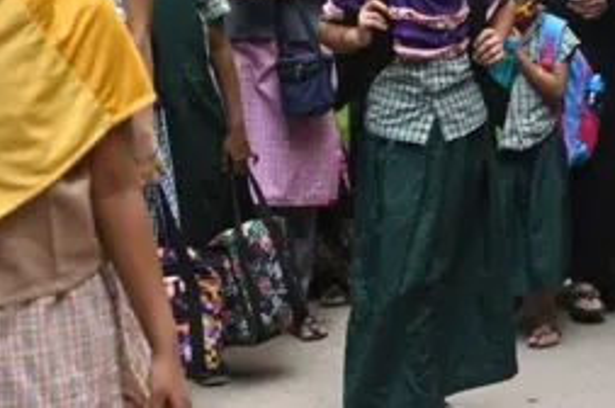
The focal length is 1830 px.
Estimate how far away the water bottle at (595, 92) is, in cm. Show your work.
Opposite edges: (599, 73), (592, 110)
Real span: about 12.9 cm
Apparent span = sqrt((599 - 592)^2 + (110 - 73)^2) = 38 px
Depth = focal length * real span / apparent span = 1830 * 12.9 / 38 = 621.2 cm
